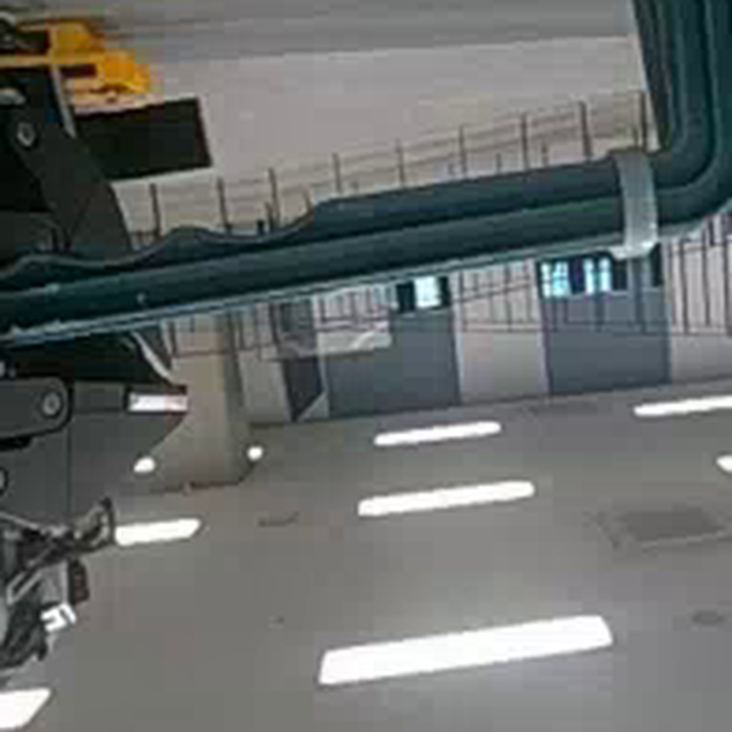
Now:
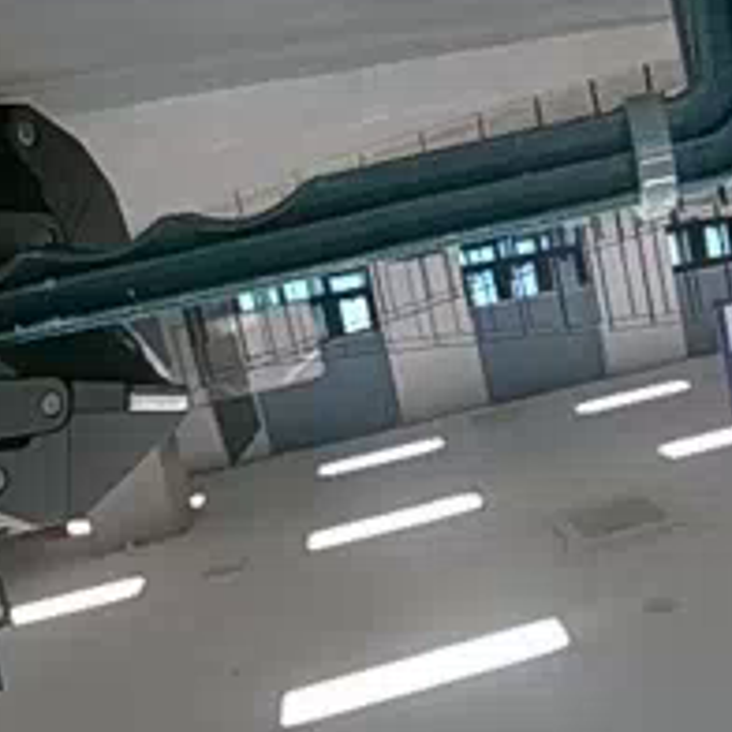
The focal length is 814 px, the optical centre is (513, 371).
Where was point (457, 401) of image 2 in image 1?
[517, 388]
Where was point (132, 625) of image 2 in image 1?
[187, 564]
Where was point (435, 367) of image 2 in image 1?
[498, 352]
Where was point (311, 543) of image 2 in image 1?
[363, 509]
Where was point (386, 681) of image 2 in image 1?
[425, 654]
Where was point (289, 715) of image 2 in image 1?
[328, 673]
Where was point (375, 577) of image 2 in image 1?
[422, 550]
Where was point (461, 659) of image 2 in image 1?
[500, 642]
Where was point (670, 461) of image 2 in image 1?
[728, 475]
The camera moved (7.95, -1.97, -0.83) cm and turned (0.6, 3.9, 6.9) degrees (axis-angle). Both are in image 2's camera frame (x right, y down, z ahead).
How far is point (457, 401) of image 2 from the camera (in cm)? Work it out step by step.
Match in image 1: (517, 388)
Lens distortion: small
Without the rotation = (517, 388) rotated by (-0.6, -3.9, -6.9) degrees = (464, 399)
Shift in x = 464 − 457 = 7 px, too small to triangulate
Depth ≈ 839.3 cm
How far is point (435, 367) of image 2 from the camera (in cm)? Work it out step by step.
Match in image 1: (498, 352)
Lens distortion: small
Without the rotation = (498, 352) rotated by (-0.6, -3.9, -6.9) degrees = (441, 366)
Shift in x = 441 − 435 = 6 px, too small to triangulate
Depth ≈ 832.1 cm
